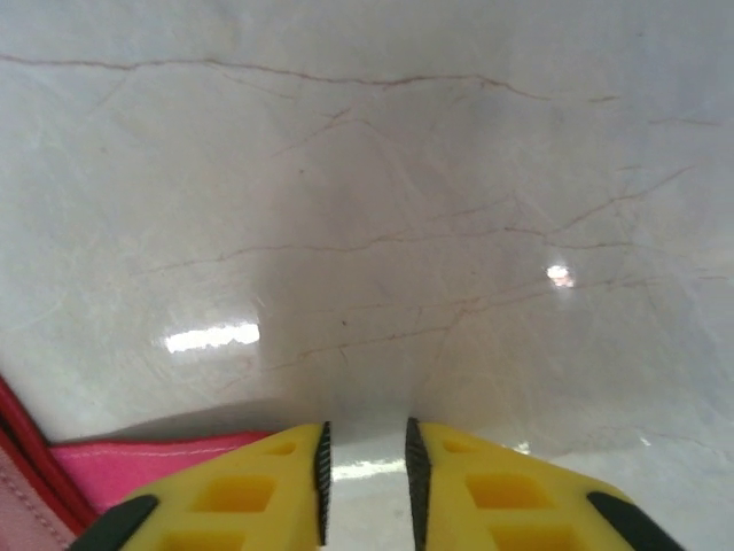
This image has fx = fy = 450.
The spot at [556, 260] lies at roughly 3.0 inches from the camera.
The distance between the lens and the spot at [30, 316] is 3.6 inches.
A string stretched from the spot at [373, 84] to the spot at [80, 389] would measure 3.5 inches.
